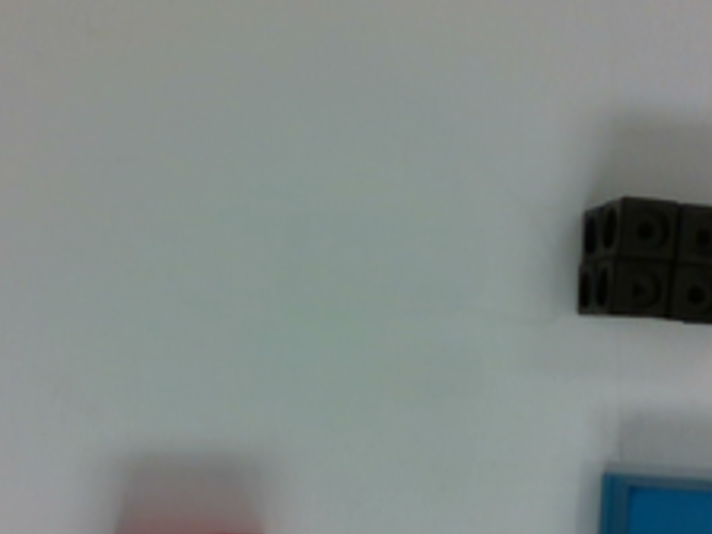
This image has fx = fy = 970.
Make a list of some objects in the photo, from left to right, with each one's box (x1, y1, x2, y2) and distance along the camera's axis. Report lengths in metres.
- black cube block: [578, 264, 598, 315]; 0.362 m
- black cube block: [582, 261, 671, 318]; 0.332 m
- black cube block: [585, 197, 677, 261]; 0.330 m

